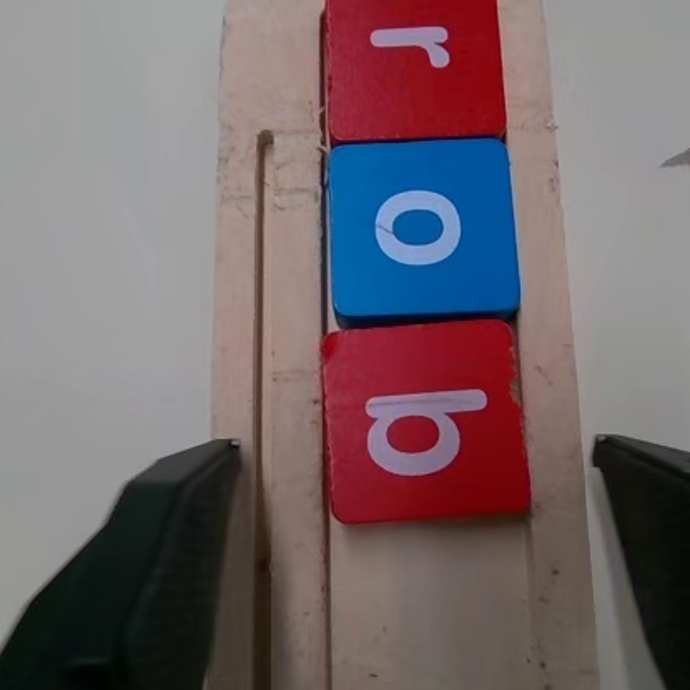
The camera is separated from the pale wooden tray by 9.5cm.
Side to side, the width of the blue block is about 2.9cm.
